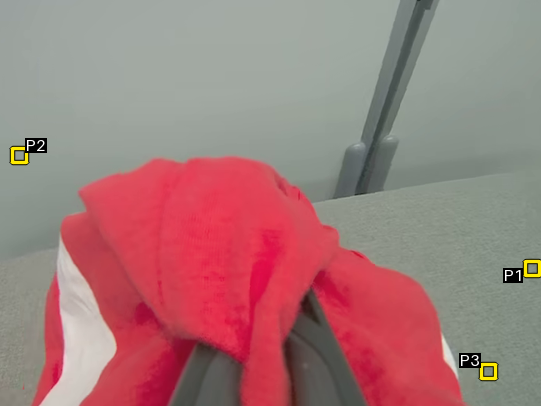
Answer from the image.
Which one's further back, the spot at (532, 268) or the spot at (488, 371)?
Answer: The spot at (532, 268).
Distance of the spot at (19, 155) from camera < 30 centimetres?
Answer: No.
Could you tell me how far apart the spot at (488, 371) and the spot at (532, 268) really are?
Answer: Approx. 14.7 centimetres.
